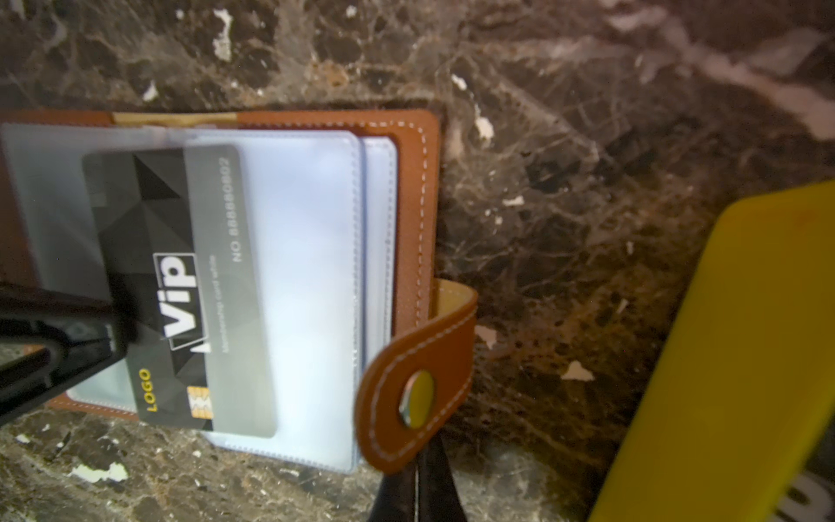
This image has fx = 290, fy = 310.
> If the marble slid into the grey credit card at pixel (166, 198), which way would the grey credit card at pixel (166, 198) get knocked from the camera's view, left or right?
left
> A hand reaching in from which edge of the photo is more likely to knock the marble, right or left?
right
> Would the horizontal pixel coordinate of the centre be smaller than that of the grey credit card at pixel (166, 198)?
no
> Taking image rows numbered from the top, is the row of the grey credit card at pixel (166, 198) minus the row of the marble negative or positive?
positive
